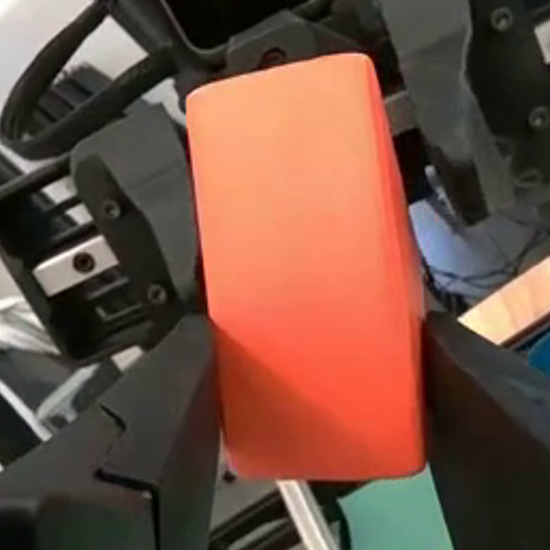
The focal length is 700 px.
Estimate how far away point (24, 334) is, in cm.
253.2
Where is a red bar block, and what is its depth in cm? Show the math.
Pixel: (304, 262)
Opposite edges: (286, 65), (337, 481)
Apparent size = √((337 − 286)² + (481 − 65)²) = 419 px
True size ≈ 6.1 cm
Distance = focal length × true size ÷ apparent size = 700 × 6.1 ÷ 419 = 10.2 cm
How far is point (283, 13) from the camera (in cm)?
17.4
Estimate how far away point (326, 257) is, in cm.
9.9
